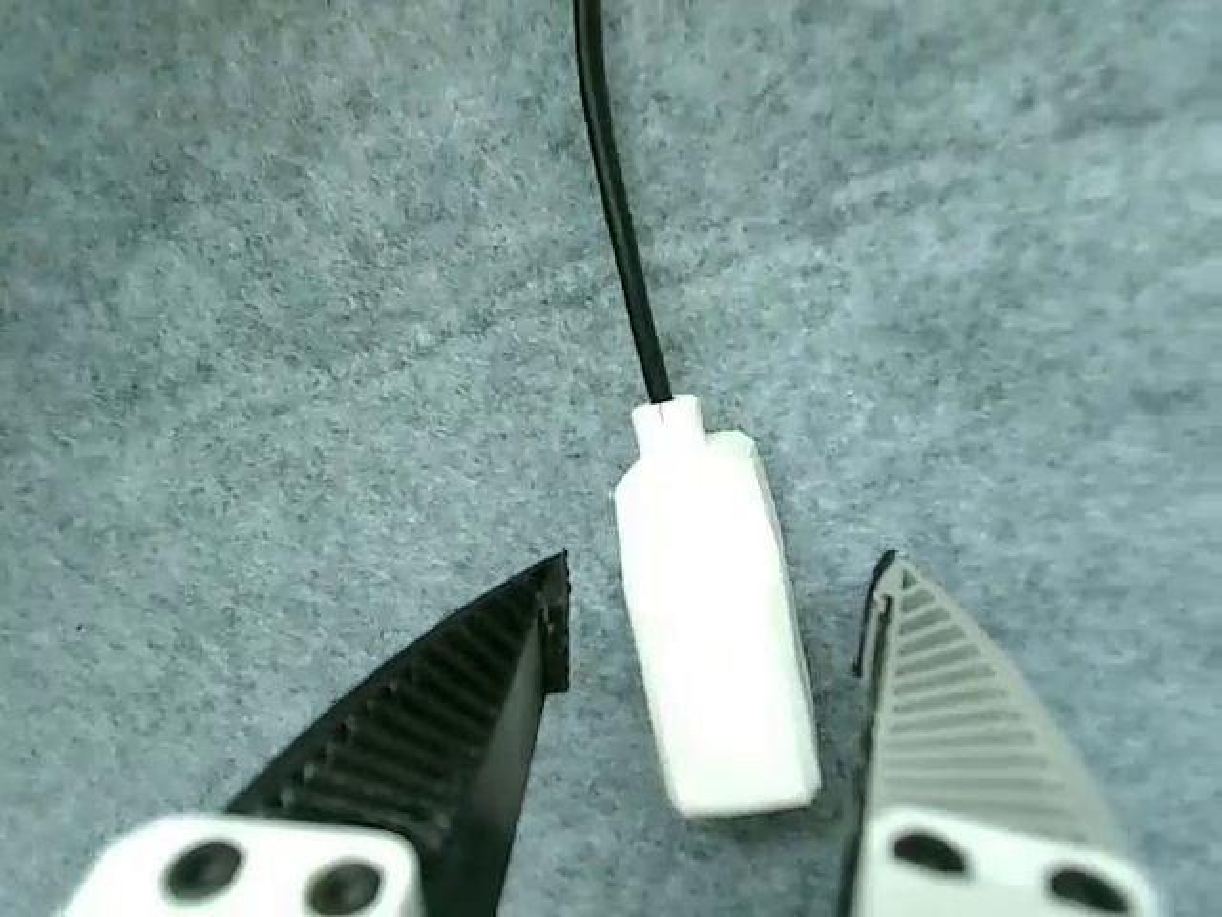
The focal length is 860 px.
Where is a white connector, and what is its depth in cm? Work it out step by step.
Location: (715, 621)
Edge pixels: (671, 401), (751, 812)
Apparent size = sqrt((751 - 671)^2 + (812 - 401)^2) = 419 px
Actual size ≈ 5.9 cm
Distance = focal length * actual size / apparent size = 860 * 5.9 / 419 = 12.1 cm
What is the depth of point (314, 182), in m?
0.142
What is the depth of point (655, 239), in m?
0.127
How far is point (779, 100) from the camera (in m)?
0.116
